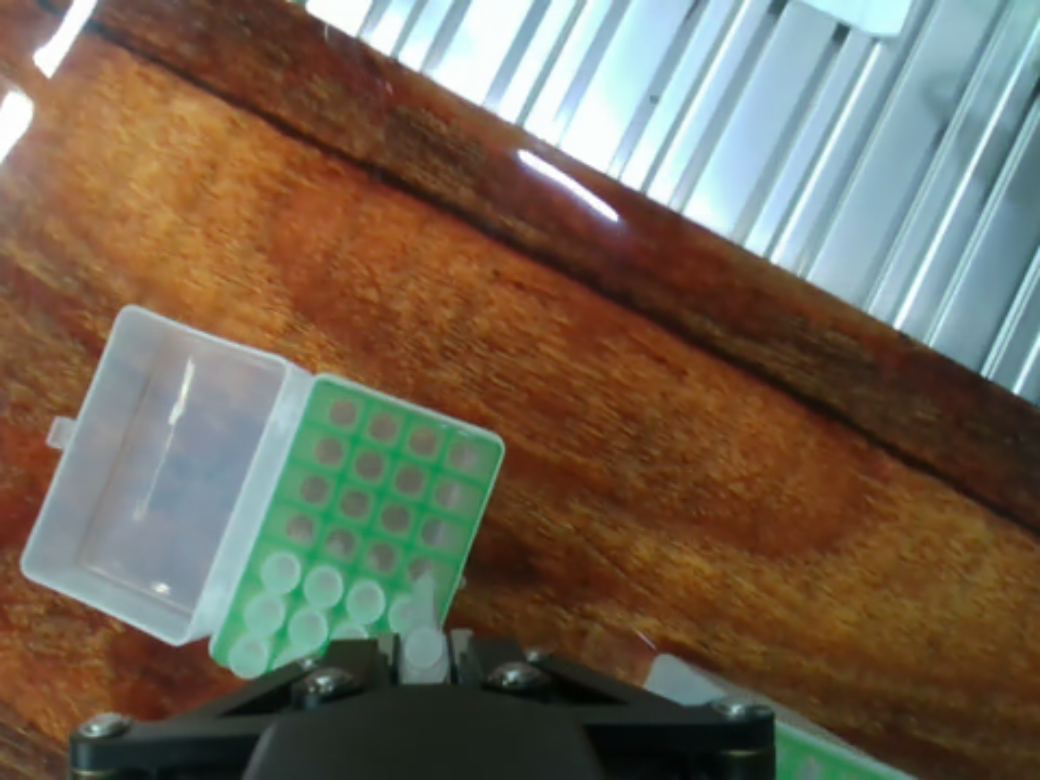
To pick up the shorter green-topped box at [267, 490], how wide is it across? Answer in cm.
approx. 11.7 centimetres
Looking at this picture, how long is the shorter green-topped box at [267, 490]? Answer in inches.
approx. 7.3 inches
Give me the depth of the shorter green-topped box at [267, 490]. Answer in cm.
approx. 40.5 centimetres
